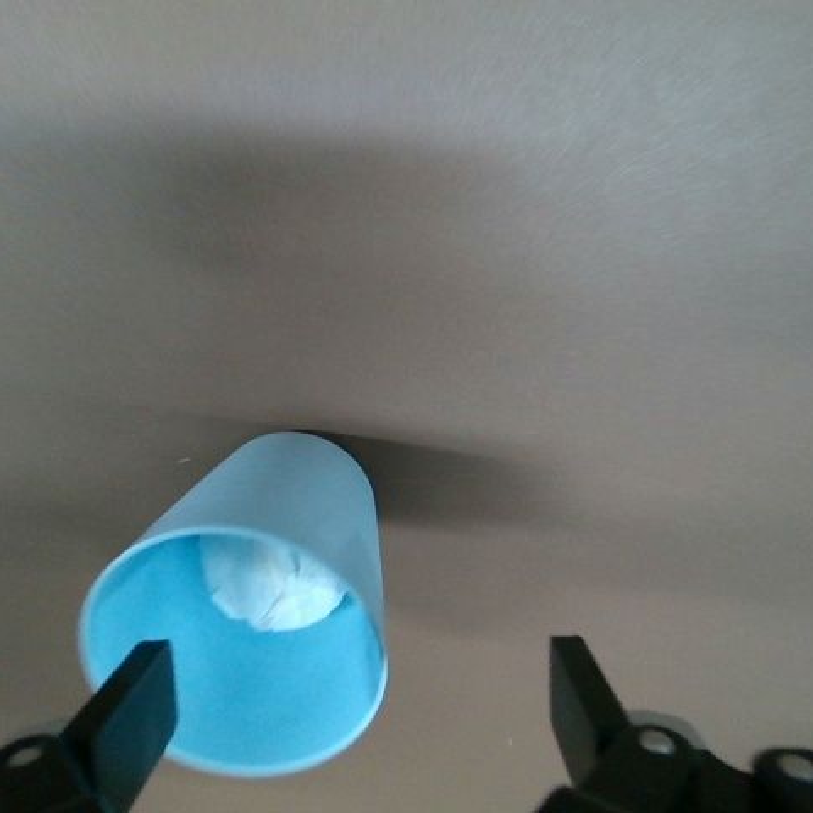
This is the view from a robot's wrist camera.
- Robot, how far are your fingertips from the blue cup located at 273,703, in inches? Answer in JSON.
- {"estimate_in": 1.7}
